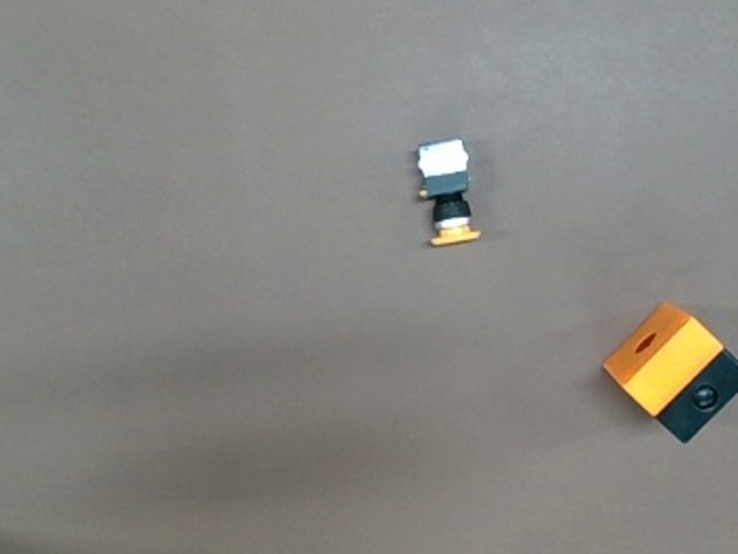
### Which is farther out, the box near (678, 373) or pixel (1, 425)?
pixel (1, 425)

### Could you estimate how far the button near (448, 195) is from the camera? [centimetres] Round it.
61

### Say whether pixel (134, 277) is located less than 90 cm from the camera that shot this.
Yep

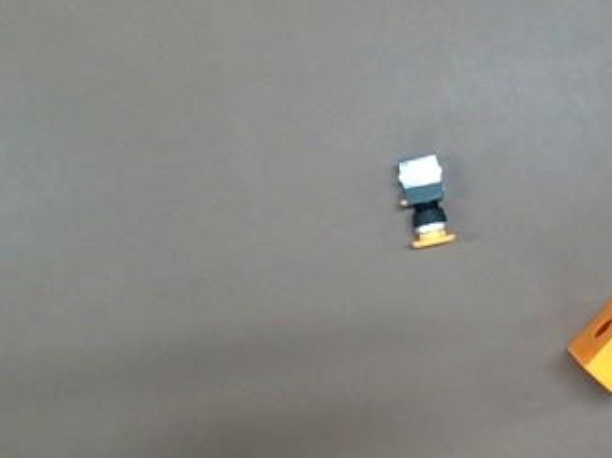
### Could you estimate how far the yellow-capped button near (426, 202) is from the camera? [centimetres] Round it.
62

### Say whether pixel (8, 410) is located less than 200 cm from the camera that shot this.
Yep

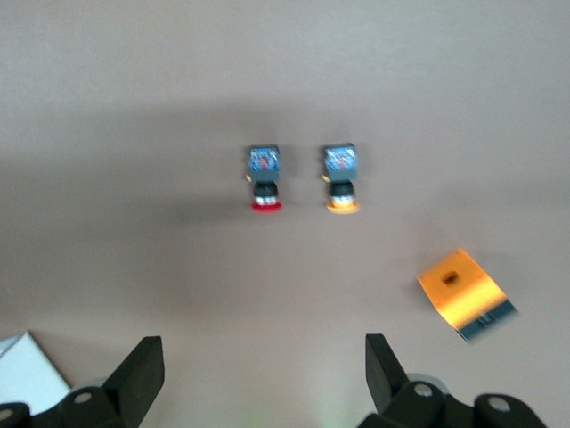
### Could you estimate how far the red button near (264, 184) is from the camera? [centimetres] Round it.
41

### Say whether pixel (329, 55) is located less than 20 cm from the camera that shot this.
Nope

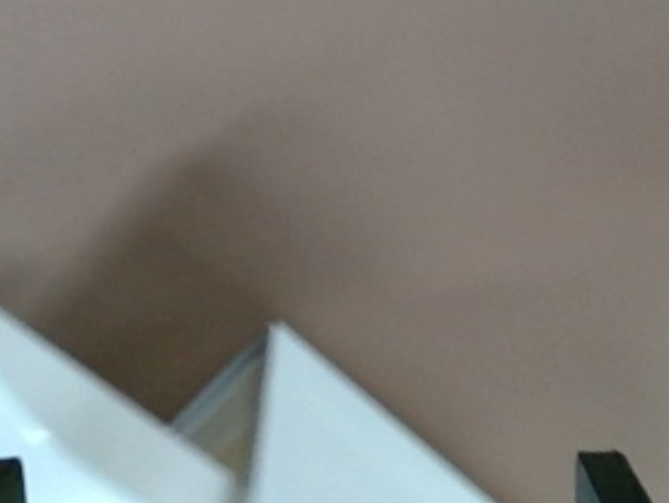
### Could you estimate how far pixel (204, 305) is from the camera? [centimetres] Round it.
59

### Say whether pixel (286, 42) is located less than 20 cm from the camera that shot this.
Nope

